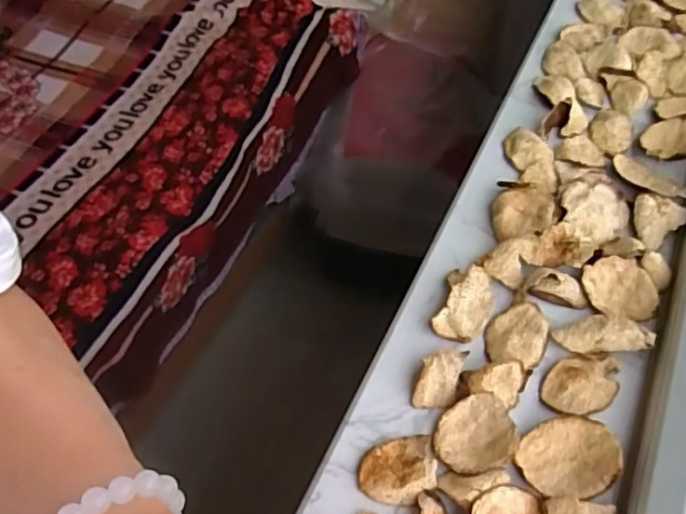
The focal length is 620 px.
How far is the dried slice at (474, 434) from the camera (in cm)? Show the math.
Opposite edges: (432, 435), (516, 435)
True span ≈ 4.6 cm
Apparent span = 516 - 432 = 84 px
Depth = focal length × true span / apparent span = 620 × 4.6 / 84 = 34.0 cm
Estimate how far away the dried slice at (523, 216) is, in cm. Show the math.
Opposite edges: (490, 211), (556, 211)
True span ≈ 4.6 cm
Apparent span = 556 - 490 = 66 px
Depth = focal length × true span / apparent span = 620 × 4.6 / 66 = 43.2 cm
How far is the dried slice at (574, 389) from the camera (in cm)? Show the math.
Opposite edges: (539, 386), (619, 386)
True span ≈ 4.7 cm
Apparent span = 619 - 539 = 80 px
Depth = focal length × true span / apparent span = 620 × 4.7 / 80 = 36.4 cm
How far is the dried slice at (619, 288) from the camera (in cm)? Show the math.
Opposite edges: (582, 288), (657, 288)
True span ≈ 4.8 cm
Apparent span = 657 - 582 = 75 px
Depth = focal length × true span / apparent span = 620 × 4.8 / 75 = 39.7 cm
